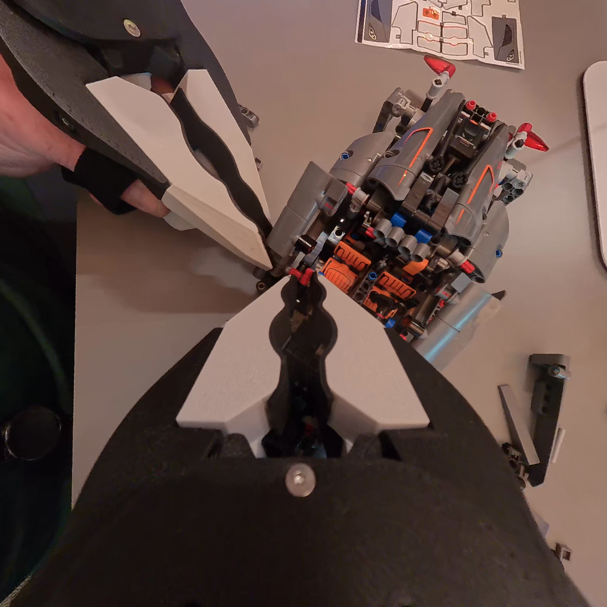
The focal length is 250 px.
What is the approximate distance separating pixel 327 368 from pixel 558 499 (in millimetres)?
219

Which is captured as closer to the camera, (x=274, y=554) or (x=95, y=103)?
(x=274, y=554)

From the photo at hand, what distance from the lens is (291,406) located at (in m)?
0.135

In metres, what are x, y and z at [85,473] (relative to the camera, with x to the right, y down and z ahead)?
(-0.133, 0.104, 0.156)

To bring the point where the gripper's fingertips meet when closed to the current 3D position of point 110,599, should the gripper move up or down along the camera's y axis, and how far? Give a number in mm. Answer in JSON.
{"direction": "down", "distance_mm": 57}

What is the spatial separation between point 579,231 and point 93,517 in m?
0.330

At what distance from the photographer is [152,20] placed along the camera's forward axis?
4.38 inches

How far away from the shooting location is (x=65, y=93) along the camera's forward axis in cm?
8.9

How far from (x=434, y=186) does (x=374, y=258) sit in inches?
1.97

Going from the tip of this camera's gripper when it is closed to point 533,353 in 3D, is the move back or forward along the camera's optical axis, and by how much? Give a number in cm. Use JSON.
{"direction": "forward", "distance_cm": 3.7}

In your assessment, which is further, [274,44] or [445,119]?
[274,44]

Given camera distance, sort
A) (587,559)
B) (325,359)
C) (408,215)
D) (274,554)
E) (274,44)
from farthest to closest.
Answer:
(274,44), (587,559), (408,215), (325,359), (274,554)

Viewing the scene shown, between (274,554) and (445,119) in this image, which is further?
(445,119)

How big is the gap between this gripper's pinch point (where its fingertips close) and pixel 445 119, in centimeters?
12.7

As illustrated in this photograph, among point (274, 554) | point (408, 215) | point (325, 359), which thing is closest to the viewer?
point (274, 554)

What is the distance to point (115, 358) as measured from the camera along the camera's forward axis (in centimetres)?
16.9

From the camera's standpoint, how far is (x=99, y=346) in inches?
6.70

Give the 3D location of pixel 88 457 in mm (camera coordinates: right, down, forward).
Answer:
(-133, 95, 157)

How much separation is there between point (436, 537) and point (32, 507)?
0.764 feet

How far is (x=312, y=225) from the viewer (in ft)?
0.477

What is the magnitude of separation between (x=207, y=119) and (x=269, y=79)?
0.443 feet

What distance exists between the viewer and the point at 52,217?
0.700ft

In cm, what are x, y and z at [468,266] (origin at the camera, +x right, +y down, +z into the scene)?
(9.4, -2.1, 14.6)

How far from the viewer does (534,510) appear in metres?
0.168

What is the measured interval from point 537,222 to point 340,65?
217 mm

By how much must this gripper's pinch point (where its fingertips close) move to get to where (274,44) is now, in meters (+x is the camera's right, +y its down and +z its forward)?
(-0.026, -0.216, 0.074)

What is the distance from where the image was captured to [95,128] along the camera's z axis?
0.094 m
